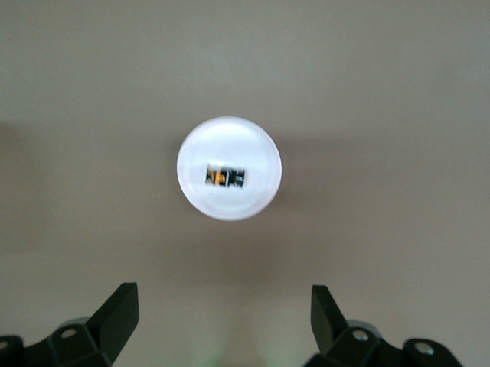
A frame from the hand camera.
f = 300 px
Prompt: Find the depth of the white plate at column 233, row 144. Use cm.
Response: 52.1

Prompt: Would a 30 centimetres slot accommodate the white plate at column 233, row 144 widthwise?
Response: Yes

